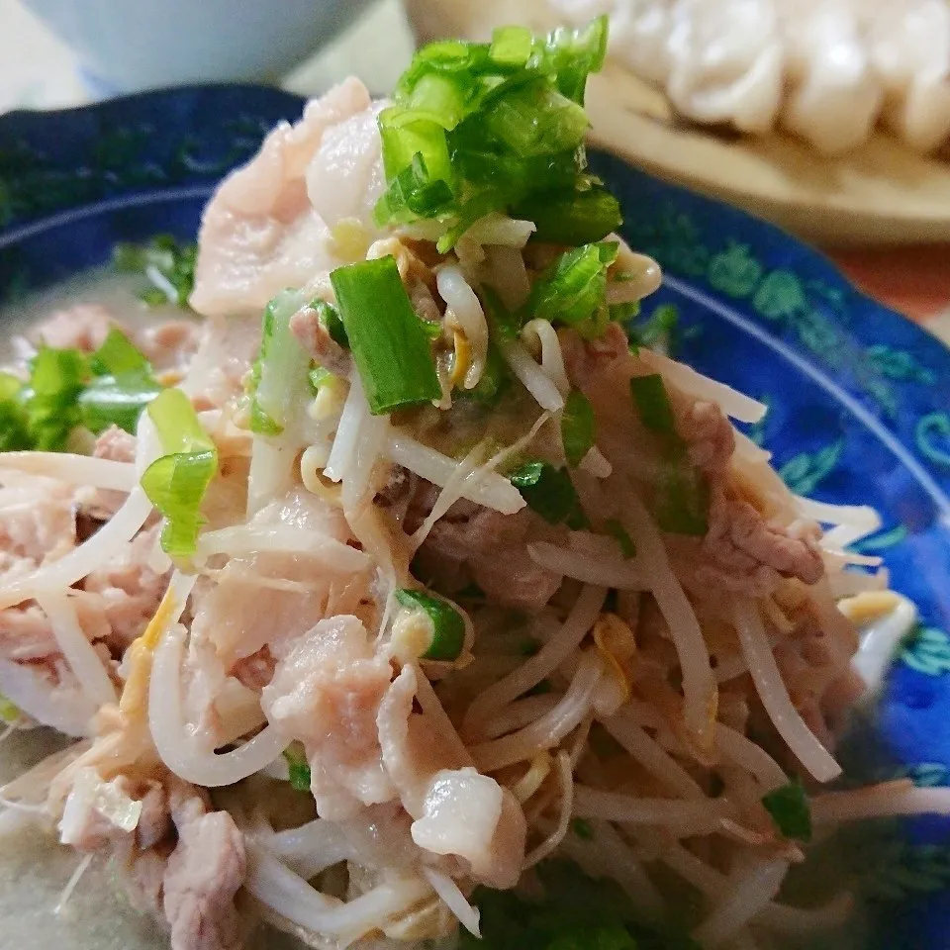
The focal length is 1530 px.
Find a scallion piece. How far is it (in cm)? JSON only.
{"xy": [179, 470], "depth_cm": 18.8}
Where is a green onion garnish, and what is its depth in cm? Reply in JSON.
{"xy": [494, 132], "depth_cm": 17.4}
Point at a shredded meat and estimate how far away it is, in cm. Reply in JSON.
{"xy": [280, 208], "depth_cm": 21.0}
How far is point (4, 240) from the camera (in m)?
0.272
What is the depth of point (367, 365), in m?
0.174
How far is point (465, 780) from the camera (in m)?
0.176
